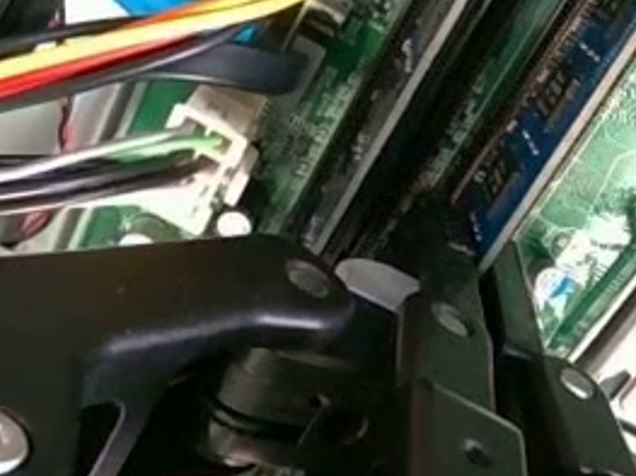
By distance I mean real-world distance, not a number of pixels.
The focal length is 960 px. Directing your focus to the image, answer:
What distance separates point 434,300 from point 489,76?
0.047 m

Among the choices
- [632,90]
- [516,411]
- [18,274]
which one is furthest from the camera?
[632,90]

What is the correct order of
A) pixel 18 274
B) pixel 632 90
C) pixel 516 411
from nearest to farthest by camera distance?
pixel 18 274
pixel 516 411
pixel 632 90

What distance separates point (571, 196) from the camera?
167mm

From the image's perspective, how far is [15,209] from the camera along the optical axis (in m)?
0.128

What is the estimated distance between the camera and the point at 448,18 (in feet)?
0.451

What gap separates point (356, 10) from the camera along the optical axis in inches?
6.23

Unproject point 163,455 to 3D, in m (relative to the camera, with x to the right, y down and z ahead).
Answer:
(-0.018, 0.025, 0.112)

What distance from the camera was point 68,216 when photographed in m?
0.190

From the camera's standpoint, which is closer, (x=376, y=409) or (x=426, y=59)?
(x=376, y=409)

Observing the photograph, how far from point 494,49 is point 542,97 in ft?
0.043

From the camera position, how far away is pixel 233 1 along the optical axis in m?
0.119

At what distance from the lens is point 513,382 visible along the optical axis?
127 millimetres

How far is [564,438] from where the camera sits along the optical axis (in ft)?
0.368

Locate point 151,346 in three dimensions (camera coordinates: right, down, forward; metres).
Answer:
(-0.017, 0.011, 0.097)

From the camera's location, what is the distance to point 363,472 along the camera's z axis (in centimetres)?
10.0

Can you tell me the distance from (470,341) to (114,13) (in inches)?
2.42

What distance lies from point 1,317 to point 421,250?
7.0 centimetres

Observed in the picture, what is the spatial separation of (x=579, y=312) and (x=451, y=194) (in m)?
0.036

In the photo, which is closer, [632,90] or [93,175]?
[93,175]

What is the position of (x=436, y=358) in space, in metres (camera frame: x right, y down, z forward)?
(0.014, 0.014, 0.113)

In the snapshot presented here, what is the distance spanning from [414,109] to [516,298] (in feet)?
0.110
